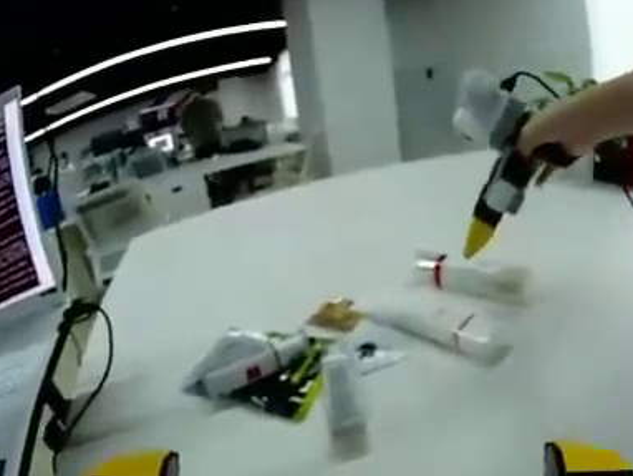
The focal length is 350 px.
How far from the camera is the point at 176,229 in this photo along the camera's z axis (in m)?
1.020

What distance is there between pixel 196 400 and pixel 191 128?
14.209 ft

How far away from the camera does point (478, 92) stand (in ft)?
1.025

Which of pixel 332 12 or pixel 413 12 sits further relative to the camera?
pixel 413 12

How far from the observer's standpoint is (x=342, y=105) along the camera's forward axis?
115.97 inches

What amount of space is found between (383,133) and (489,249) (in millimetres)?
2837

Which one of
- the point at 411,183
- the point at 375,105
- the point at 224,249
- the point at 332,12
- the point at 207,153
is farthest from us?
the point at 207,153

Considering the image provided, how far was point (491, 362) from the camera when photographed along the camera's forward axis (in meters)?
0.306

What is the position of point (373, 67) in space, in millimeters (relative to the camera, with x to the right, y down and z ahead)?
(467, -1572, 2924)

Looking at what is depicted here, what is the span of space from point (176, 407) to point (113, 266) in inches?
71.22

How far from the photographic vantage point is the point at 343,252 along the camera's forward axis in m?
0.621

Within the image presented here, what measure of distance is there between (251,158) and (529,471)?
2.643 m

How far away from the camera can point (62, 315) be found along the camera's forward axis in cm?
29.5

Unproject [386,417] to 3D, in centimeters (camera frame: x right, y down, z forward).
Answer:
(5.9, 15.6, 27.6)

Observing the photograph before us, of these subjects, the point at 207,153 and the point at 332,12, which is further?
the point at 207,153

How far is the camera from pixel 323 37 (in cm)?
268.1

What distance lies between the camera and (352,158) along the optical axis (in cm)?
312.8

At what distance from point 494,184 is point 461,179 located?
70.8 cm

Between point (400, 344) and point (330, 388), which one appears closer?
point (330, 388)

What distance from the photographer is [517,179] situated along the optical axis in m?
0.318

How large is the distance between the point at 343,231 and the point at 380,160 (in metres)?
2.669

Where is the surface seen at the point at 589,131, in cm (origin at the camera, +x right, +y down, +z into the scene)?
(26.3, -11.9, 26.3)

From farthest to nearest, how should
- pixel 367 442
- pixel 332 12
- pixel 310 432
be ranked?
pixel 332 12
pixel 310 432
pixel 367 442
